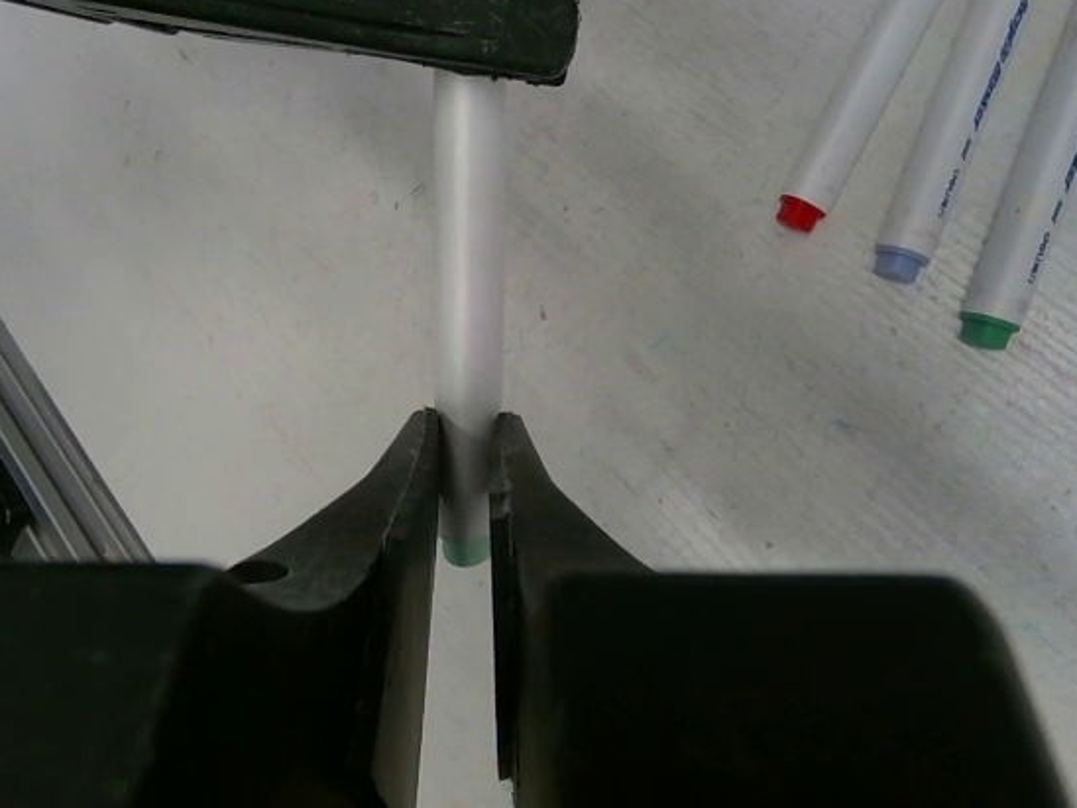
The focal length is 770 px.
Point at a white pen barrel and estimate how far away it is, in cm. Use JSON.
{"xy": [468, 101], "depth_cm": 13.6}
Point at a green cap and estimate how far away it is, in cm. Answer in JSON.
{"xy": [979, 331], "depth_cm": 18.5}
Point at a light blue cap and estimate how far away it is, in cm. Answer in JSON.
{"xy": [901, 266], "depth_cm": 19.2}
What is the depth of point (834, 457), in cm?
20.8
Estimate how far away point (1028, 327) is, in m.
0.19
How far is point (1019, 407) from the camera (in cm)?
18.8
